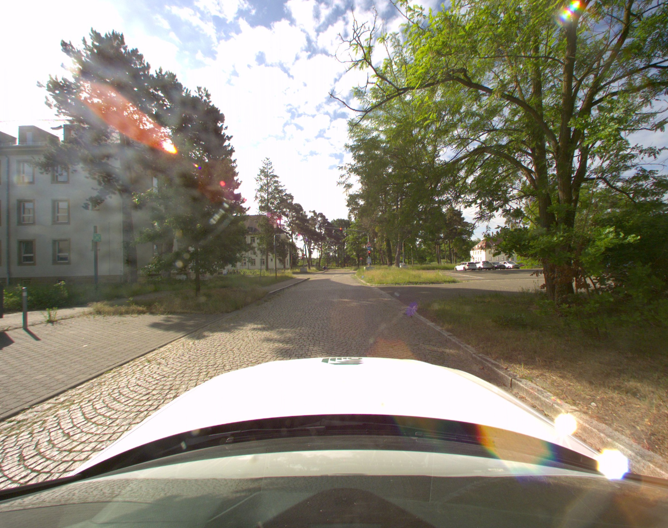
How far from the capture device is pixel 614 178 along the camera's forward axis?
313 inches

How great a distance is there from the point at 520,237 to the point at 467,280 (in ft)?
61.0

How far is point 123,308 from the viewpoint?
9.03m

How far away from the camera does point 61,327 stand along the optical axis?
23.1ft

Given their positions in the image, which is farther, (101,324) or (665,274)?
(101,324)

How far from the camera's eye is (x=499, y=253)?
14.5 feet

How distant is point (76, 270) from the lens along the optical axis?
21.6 metres

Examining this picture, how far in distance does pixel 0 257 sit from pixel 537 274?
3743 cm

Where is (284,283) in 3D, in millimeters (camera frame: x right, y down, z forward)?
(-4564, 1743, 21175)

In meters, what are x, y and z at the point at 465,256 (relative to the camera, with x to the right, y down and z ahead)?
(4.65, -0.21, 9.20)

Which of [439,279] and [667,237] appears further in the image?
[439,279]

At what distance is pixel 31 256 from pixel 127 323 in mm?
25065

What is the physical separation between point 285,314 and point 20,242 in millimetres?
29529

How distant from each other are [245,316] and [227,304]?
76.3 inches

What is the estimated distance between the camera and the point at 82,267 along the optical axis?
21.6 meters

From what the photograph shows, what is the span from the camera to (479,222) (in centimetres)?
869

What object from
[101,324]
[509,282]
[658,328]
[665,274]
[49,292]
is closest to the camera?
[658,328]

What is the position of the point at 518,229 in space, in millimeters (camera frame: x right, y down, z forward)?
(3386, -618, 4703)

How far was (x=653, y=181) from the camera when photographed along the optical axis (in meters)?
6.32

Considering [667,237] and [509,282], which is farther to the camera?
[509,282]

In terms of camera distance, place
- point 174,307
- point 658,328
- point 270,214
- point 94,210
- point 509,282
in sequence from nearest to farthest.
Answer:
point 658,328 → point 174,307 → point 509,282 → point 94,210 → point 270,214

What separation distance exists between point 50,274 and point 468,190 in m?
32.3

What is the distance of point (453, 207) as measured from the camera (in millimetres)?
8458
